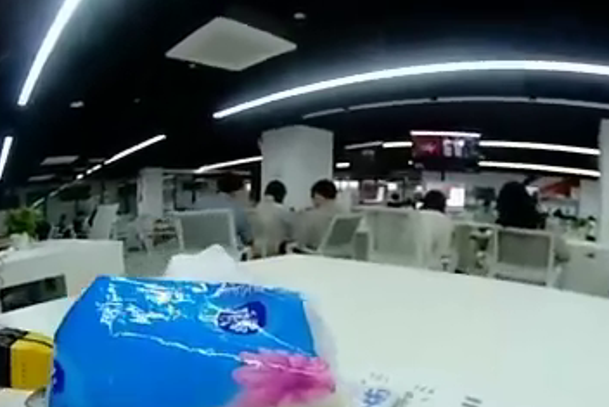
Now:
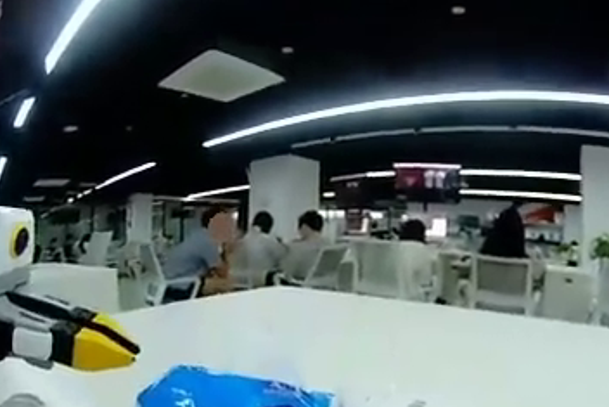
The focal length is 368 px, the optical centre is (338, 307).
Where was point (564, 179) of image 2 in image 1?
[583, 153]
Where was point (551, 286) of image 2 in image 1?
[572, 260]
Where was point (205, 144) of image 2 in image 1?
[215, 115]
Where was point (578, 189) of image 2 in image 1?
[597, 164]
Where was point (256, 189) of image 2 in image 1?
[269, 160]
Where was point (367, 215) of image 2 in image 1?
[383, 185]
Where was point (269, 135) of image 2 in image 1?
[280, 105]
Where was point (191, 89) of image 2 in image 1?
[199, 58]
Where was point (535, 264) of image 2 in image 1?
[556, 237]
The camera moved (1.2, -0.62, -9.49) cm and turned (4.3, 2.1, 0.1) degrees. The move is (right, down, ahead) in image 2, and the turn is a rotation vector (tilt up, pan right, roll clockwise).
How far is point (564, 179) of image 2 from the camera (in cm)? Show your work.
Match in image 1: (583, 153)
Lens distortion: too large to triangulate
Depth by eye ≈ 443.5 cm
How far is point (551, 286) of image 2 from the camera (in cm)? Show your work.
Match in image 1: (572, 260)
Lens distortion: too large to triangulate
Depth by eye ≈ 254.4 cm
